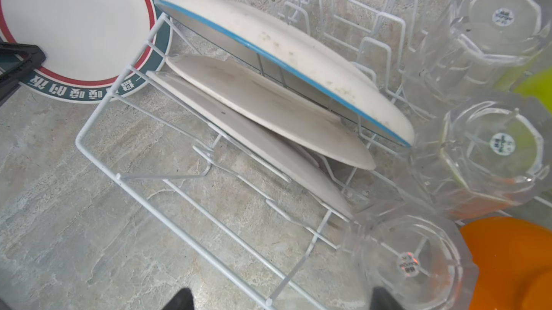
Is the orange bowl at pixel [542, 304] located right or left of the gripper in the camera view? Answer: Right.
After a forward step of 30 mm, would the gripper's fingertips sit short of the orange bowl at pixel [542, 304]? (Y/N) Answer: Y.
quick one: does the upright prongs at pixel [379, 46] have to move left or right to line up with the gripper? Answer: Left.
The orange bowl at pixel [542, 304] is fixed in place. Closer to the camera or farther from it: which way does the upright prongs at pixel [379, 46] have to go to reach it? Answer: Closer.
Going by the picture alone, is the upright prongs at pixel [379, 46] up or down from the orange bowl at pixel [542, 304]? One word. Answer: Up.
